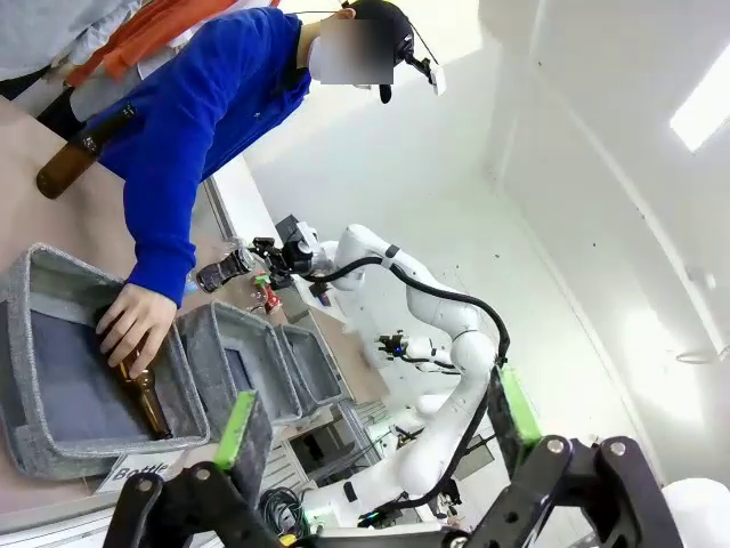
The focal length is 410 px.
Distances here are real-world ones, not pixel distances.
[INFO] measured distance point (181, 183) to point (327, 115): 6 feet.
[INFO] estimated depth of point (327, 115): 7 feet.
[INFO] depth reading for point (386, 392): 9 feet.
